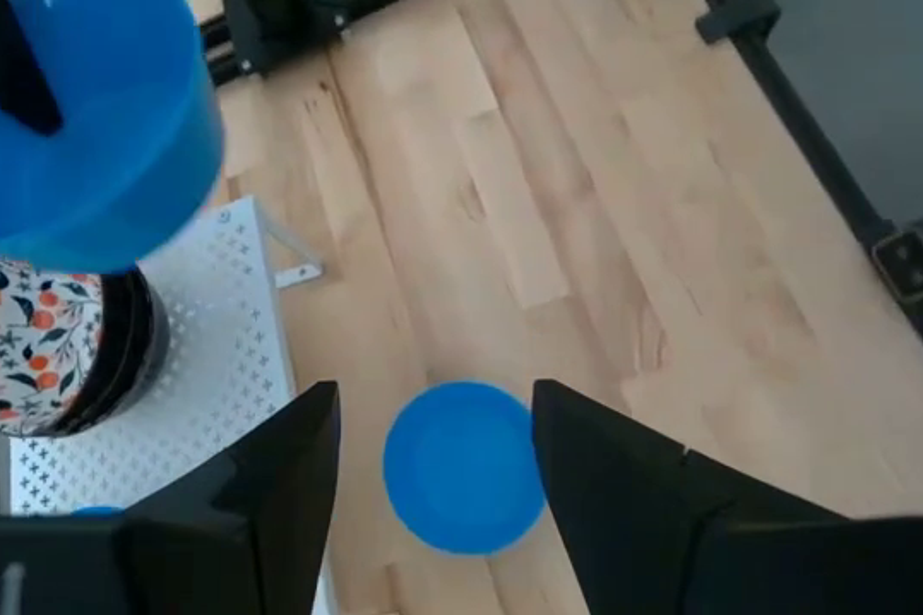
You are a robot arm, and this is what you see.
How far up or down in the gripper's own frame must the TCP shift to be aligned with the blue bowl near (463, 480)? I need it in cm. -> down by 21.5
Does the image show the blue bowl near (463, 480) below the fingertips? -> Yes.
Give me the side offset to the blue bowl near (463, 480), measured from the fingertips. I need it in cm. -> right by 4.6
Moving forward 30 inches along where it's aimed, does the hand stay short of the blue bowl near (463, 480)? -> No.
